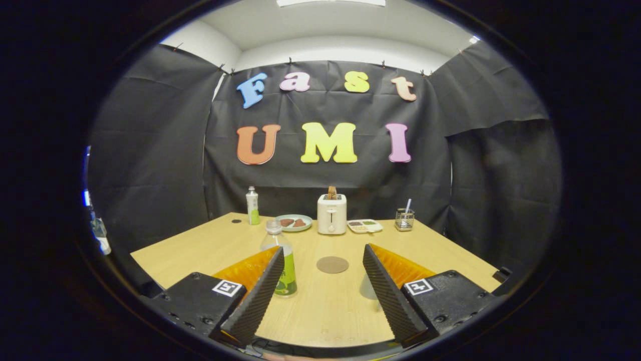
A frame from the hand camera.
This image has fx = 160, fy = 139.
From this vantage point, how far off is the utensil at x=408, y=206 (cm)? A rough figure will do.
=> ~72 centimetres
For this image, determine the depth of the white toaster at x=331, y=213. Use cm. A rough figure will do.
=> ~63 centimetres
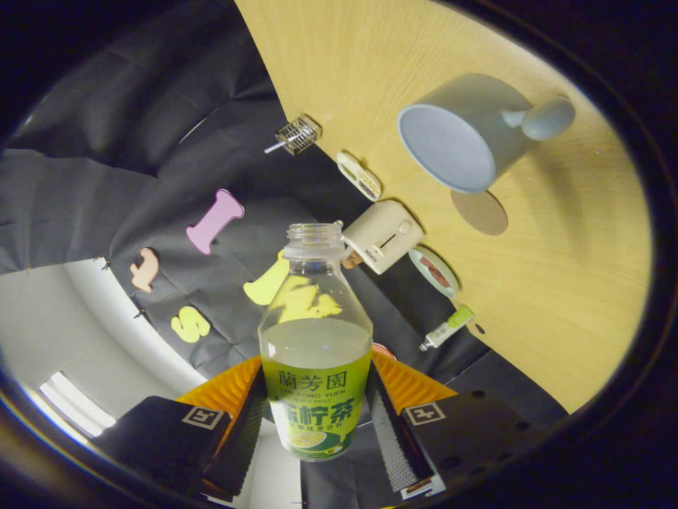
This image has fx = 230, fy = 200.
From this vantage point, how far off is the bottle at x=315, y=339 (cm)? A rough figure will do.
=> ~10 centimetres
For this image, determine the depth of point x=409, y=243. Use cm. A rough figure will do.
=> ~48 centimetres
